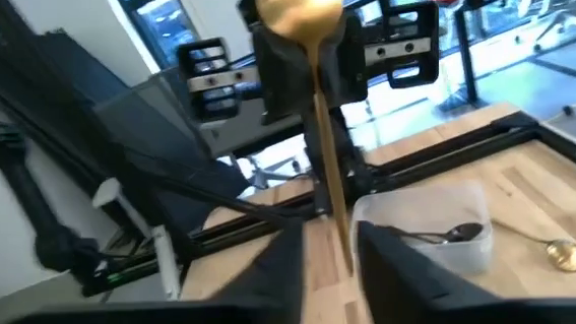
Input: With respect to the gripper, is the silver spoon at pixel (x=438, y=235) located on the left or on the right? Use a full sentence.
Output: Horizontally, the silver spoon at pixel (x=438, y=235) is offset from the gripper to the right.
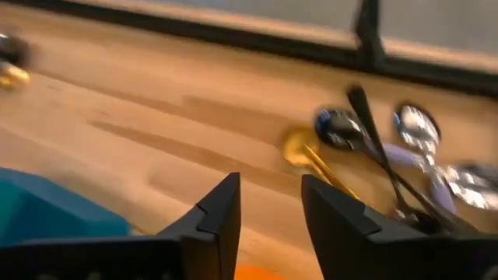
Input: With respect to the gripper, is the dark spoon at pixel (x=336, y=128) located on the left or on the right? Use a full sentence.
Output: Horizontally, the dark spoon at pixel (x=336, y=128) is offset from the gripper to the right.
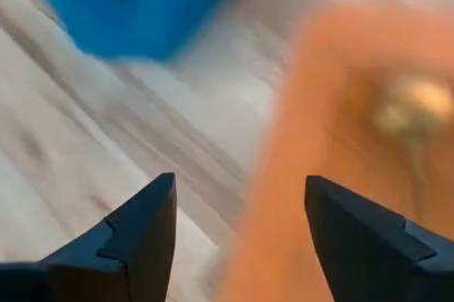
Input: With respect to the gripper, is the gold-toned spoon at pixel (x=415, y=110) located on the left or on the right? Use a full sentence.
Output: Horizontally, the gold-toned spoon at pixel (x=415, y=110) is offset from the gripper to the right.
